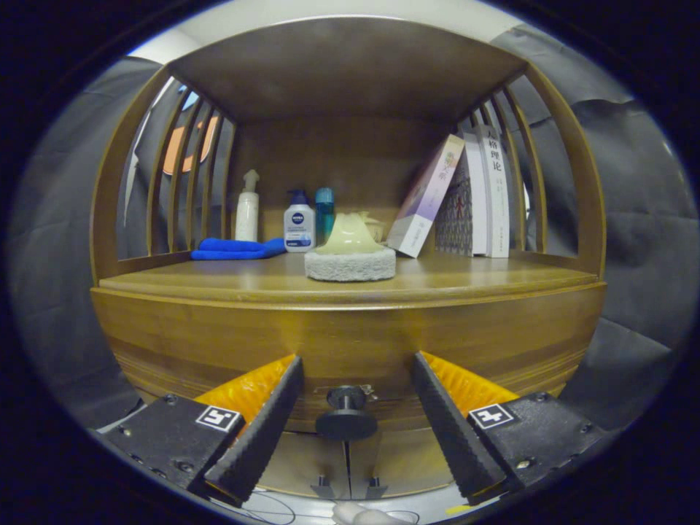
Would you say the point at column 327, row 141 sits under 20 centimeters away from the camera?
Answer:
no
